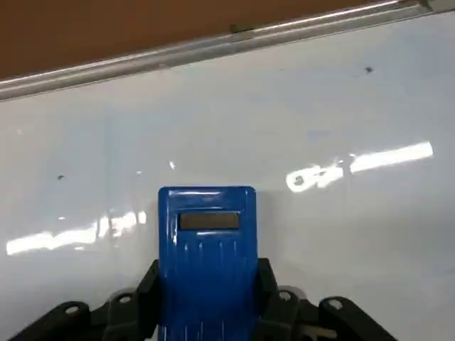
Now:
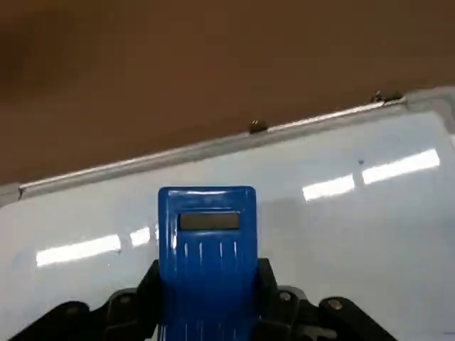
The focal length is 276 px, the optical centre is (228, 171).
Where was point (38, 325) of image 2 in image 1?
on the gripper
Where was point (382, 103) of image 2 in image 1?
[396, 2]
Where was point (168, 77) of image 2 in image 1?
out of view
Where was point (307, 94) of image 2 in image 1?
out of view
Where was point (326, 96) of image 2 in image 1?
out of view
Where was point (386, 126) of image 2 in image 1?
[401, 24]
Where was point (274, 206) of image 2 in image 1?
[259, 119]
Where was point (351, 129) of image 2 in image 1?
[357, 29]
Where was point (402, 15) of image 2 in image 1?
out of view
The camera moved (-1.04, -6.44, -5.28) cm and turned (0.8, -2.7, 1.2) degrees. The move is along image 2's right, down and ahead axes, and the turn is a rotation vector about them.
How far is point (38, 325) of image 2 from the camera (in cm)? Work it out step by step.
Match in image 1: it moves with the camera, so can't triangulate
Estimated depth: about 9.3 cm
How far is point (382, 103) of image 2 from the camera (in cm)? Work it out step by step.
Match in image 1: (396, 2)
Lens distortion: small
Without the rotation = (396, 2) rotated by (-0.8, 2.7, -1.2) degrees = (409, -1)
Disparity in y = -1 - 103 = -104 px
Pixels from centre = -1 - 171 = -172 px
Depth = (focal length * move down - pixels from centre * move ahead) / disparity = (276 * (-6.44) - (-172) * (-5.28)) / (-104) = (-1777.44 - 908.16) / (-104) = -2685.6 / (-104) = 25.8 cm
